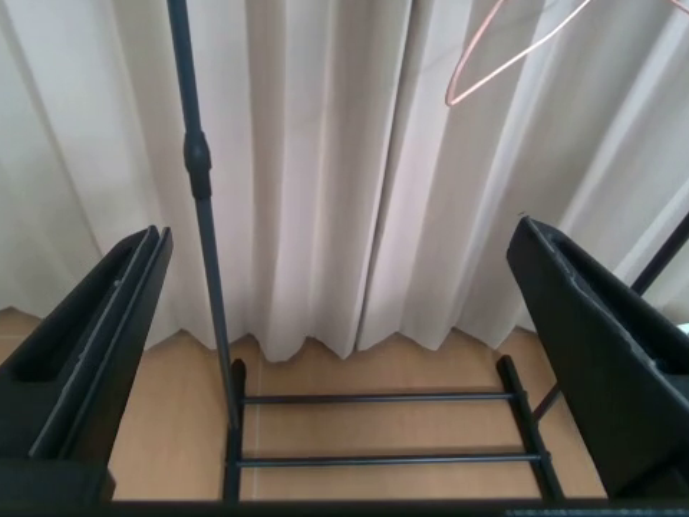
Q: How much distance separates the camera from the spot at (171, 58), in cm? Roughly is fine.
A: 74 cm from the camera.
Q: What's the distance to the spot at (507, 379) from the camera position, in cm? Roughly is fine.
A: That's 136 cm.
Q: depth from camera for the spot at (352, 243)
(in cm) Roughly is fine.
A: Close to 106 cm.
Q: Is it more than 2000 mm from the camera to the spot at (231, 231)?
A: no
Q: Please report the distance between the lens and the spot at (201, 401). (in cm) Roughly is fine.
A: Around 124 cm.
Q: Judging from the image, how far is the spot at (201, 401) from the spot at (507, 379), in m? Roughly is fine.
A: Looks like 0.85 m.
